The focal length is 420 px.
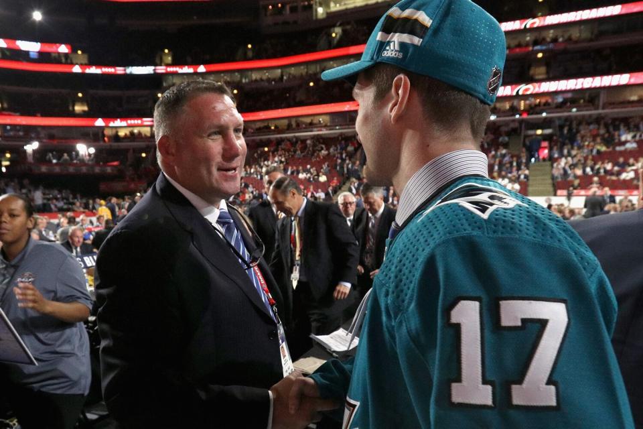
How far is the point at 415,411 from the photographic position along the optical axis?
28.7 inches

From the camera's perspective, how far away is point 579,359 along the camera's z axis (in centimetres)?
61

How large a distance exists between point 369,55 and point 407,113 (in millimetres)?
184

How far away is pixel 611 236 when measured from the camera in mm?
1199

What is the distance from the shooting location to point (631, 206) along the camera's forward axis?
10.2 metres

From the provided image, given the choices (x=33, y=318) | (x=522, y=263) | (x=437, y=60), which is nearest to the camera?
(x=522, y=263)

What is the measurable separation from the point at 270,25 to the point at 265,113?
893cm

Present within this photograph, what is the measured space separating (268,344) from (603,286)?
1179mm

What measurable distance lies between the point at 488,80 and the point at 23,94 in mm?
42036

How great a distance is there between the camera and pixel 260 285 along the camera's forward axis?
1784 millimetres

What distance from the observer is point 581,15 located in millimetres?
23516

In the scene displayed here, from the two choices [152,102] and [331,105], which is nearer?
[331,105]

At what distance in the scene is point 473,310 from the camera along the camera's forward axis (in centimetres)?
62

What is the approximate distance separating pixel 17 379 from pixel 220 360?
167 centimetres

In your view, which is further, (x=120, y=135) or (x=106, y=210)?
(x=120, y=135)

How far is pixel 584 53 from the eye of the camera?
83.0 feet

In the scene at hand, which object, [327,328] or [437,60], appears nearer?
[437,60]

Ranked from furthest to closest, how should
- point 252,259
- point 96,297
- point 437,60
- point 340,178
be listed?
1. point 340,178
2. point 252,259
3. point 96,297
4. point 437,60

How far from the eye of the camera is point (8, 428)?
282cm

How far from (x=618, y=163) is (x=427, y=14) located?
782 inches

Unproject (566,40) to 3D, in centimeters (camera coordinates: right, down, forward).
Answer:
(1473, -1043, 2495)

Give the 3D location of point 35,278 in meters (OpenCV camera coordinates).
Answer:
(-1.63, 0.37, 2.38)

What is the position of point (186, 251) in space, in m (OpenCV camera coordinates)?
(-0.48, 0.13, 1.47)
